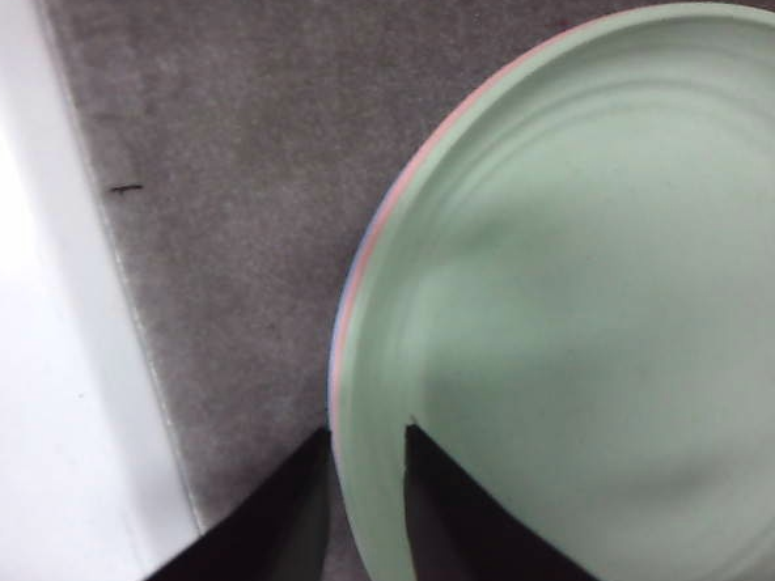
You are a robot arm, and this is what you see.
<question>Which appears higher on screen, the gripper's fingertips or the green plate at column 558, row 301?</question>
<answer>the green plate at column 558, row 301</answer>
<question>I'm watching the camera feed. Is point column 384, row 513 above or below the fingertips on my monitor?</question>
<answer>below</answer>
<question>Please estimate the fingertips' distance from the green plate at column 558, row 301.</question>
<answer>approx. 75 millimeters</answer>
